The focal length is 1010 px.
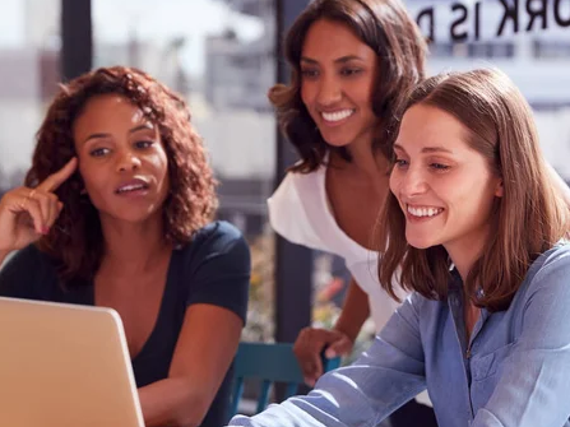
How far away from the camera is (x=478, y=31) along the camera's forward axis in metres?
2.63

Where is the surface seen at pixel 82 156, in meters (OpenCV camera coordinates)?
(-0.49, -0.14, 2.43)

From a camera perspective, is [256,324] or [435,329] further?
[256,324]

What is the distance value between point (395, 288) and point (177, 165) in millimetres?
603

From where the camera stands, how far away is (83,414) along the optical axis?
1244 millimetres

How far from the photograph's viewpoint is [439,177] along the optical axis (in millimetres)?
1533

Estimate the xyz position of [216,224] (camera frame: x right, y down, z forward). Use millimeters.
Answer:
(-166, 28, 2434)

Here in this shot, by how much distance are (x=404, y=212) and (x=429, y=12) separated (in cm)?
129

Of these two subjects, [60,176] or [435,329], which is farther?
[60,176]

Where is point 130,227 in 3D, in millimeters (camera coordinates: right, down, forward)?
(-375, 34, 2455)

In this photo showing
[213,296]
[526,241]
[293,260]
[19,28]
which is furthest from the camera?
[19,28]

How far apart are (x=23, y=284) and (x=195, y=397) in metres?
0.61

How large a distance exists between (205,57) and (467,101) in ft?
8.15

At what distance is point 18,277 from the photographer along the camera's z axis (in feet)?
8.01

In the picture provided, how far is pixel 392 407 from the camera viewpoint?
1.69 m

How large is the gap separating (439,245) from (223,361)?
0.67 metres

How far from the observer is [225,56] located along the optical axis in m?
3.84

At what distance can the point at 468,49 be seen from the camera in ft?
8.91

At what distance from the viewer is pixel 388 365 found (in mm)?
1714

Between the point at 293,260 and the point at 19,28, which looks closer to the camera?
the point at 293,260

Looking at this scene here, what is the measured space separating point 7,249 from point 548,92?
143 cm

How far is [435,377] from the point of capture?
1661 mm

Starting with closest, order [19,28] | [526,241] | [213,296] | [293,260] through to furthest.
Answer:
[526,241], [213,296], [293,260], [19,28]
